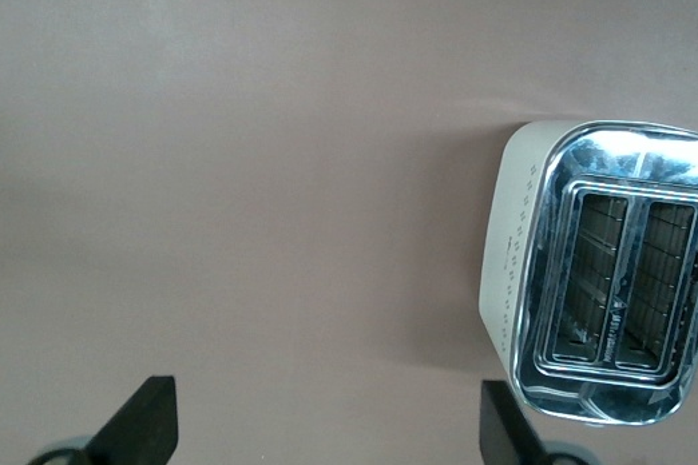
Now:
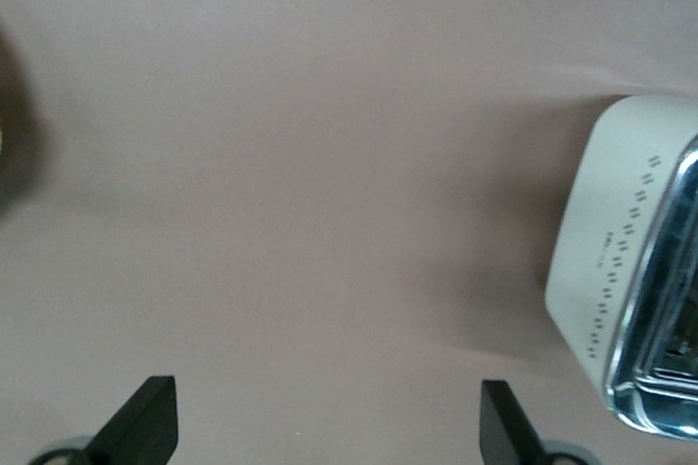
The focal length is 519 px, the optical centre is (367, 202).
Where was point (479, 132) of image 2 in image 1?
[406, 162]
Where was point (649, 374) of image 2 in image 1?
[549, 360]
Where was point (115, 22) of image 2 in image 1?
[87, 84]
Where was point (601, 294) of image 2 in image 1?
[506, 292]
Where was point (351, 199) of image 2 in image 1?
[297, 228]
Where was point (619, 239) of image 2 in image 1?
[515, 241]
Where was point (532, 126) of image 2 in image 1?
[453, 153]
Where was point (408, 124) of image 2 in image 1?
[343, 158]
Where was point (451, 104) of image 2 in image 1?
[379, 138]
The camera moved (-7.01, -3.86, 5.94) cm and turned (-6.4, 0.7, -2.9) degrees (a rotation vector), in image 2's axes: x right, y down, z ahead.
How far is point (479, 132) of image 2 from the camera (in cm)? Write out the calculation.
Same point in image 1: (406, 162)
Lens distortion: small
With the camera's turn undone = (406, 162) rotated by (6.4, -0.7, 2.9) degrees = (404, 105)
Parallax in x = 404 - 479 = -75 px
Pixels from centre = 404 - 367 = 37 px
Depth = (focal length · move right - pixels from centre · move ahead) / parallax = (519 · (-7.01) - 37 · 5.94) / (-75) = (-3638.19 - 219.78) / (-75) = -3857.97 / (-75) = 51.4 cm
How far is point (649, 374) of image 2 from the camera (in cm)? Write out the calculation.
Same point in image 1: (549, 360)
Lens distortion: small
With the camera's turn undone = (549, 360) rotated by (6.4, -0.7, 2.9) degrees = (530, 306)
Parallax in x = 530 - 649 = -119 px
Pixels from centre = 530 - 367 = 163 px
Depth = (focal length · move right - pixels from centre · move ahead) / parallax = (519 · (-7.01) - 163 · 5.94) / (-119) = (-3638.19 - 968.22) / (-119) = -4606.41 / (-119) = 38.7 cm
